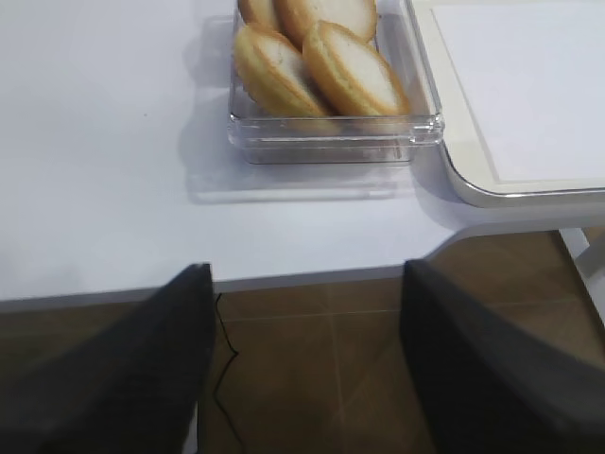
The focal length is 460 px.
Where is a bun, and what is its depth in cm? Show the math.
Location: (354, 76)
Endpoints: (315, 25), (383, 115)
Span in the image = √((383 − 315)² + (115 − 25)²) = 113 px
Actual span ≈ 7.2 cm
Depth = focal length × actual span / span in the image = 460 × 7.2 / 113 = 29.3 cm
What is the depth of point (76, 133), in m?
0.337
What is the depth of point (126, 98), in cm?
35.8
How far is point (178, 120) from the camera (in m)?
0.347
